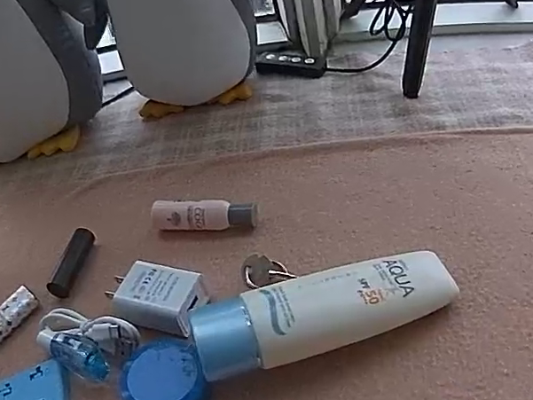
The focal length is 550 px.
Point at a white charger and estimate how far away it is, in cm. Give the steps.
Pixel: (156, 296)
Edge pixels: (151, 328), (164, 266)
Apparent size = sqrt((164 - 151)^2 + (328 - 266)^2) = 63 px
Physical size ≈ 3.7 cm
Depth = focal length * physical size / apparent size = 550 * 3.7 / 63 = 32.3 cm
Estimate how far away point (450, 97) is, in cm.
43.8
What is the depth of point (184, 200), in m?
0.40
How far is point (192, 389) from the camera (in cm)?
27.3
